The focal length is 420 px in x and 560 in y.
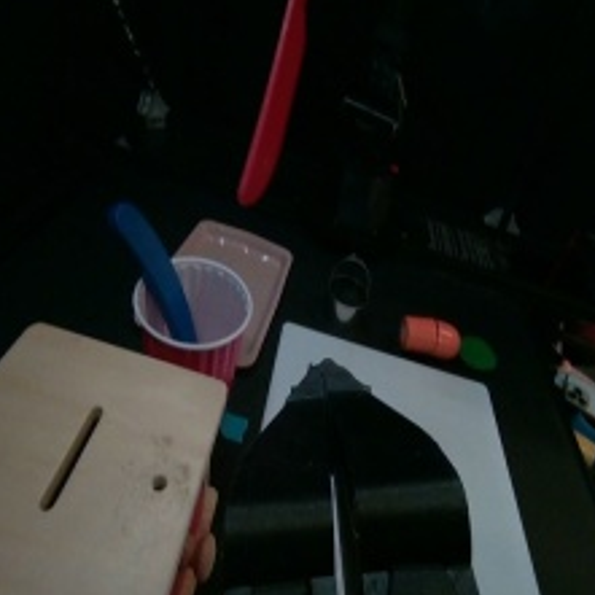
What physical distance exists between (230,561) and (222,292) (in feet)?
1.13

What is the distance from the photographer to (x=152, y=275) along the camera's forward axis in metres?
0.36

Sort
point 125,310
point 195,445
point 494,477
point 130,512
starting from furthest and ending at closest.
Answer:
1. point 125,310
2. point 494,477
3. point 195,445
4. point 130,512

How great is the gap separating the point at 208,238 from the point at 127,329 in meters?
0.19

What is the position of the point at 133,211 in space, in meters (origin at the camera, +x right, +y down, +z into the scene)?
(-0.137, -0.054, 0.353)

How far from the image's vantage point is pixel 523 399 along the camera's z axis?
54.3 cm

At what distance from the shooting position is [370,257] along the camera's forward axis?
27.77 inches

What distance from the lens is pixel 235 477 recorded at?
0.261 ft

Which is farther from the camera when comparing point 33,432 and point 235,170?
point 235,170

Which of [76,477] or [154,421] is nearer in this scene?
[76,477]

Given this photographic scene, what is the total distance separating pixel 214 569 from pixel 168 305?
0.32 m

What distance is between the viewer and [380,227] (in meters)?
0.75

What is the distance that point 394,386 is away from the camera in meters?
0.51

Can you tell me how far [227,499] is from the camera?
7.3cm

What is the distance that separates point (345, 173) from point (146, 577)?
60.3 cm

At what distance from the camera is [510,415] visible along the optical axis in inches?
20.37

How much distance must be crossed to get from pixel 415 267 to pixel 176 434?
1.769 feet

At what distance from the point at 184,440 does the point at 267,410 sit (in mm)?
188

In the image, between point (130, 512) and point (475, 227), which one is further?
point (475, 227)

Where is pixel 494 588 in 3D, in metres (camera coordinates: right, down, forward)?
(0.033, 0.036, 0.066)

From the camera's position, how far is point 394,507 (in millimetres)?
72

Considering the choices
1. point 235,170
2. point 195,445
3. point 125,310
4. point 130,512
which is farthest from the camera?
point 235,170

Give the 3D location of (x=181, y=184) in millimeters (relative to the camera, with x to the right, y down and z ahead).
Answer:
(-203, -148, 741)
